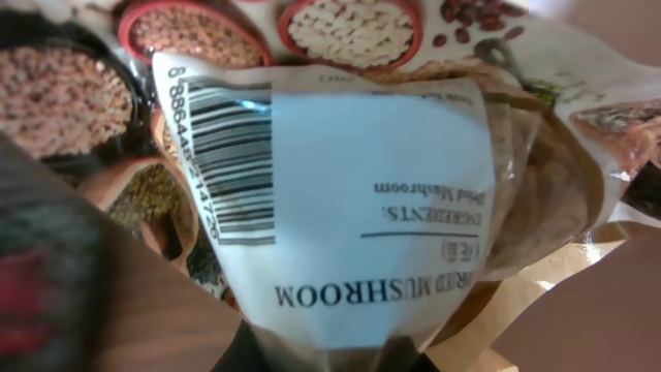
Work out how far the surface at column 560, row 300 is from the camera's viewpoint. [inches] Tell me briefly.
Looks like 13.7 inches.
Work out how far the surface at column 560, row 300 is from the surface at column 568, row 304. [inches] Answer in a sentence.
It's about 0.3 inches.
Estimate depth: the surface at column 152, row 290. [inches] Tell me briefly.
14.2 inches, roughly.
From where this photo was taken, how far away is the surface at column 120, row 282? [inches] Answer in a sentence.
Its depth is about 14.4 inches.
Checking: how far is the surface at column 644, row 303 from my camera right now? [inches] Answer in a sentence.
The surface at column 644, row 303 sits about 13.6 inches away.
